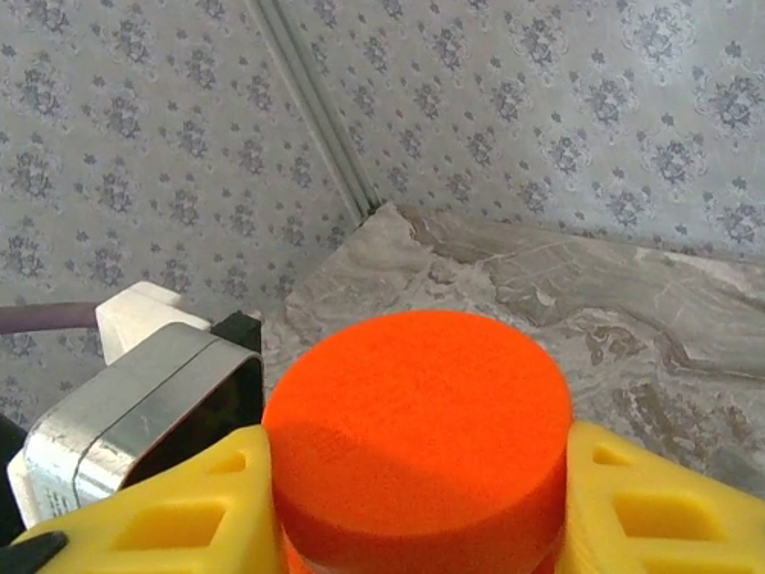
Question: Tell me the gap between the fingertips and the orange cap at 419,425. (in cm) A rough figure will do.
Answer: 1 centimeter.

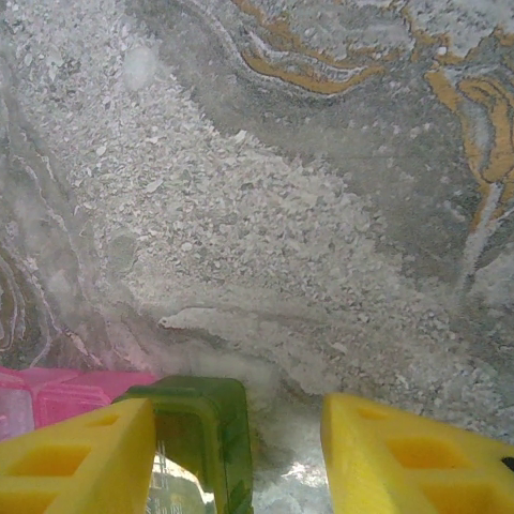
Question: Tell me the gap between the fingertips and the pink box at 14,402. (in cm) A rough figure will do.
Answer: 7 centimeters.

